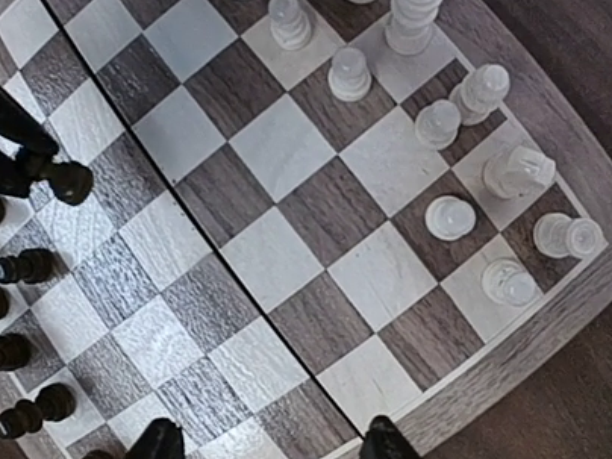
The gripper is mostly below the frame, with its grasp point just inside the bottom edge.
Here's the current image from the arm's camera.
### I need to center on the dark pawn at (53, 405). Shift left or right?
left

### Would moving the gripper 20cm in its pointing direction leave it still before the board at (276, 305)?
No

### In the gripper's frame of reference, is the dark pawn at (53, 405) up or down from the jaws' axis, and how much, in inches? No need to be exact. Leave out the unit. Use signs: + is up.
-3

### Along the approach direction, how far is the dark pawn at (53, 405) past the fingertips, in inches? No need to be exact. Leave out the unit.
3

